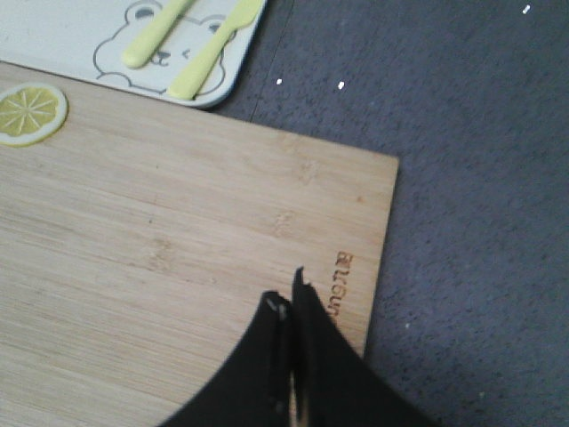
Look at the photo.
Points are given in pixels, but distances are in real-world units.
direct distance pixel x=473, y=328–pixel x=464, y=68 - 232 mm
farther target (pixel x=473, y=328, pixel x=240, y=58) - pixel x=240, y=58
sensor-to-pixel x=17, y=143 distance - 319 mm
